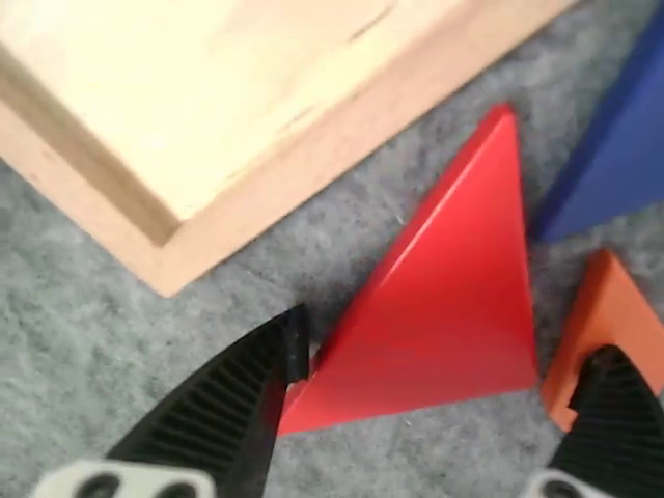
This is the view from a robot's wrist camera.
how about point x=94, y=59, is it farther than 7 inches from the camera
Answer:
Nope.
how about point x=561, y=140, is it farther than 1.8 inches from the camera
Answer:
Yep.
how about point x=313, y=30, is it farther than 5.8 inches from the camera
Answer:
Nope.
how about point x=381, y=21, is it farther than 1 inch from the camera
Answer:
Yep.
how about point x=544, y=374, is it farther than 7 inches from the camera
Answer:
Nope.
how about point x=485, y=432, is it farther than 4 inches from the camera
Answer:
Yep.
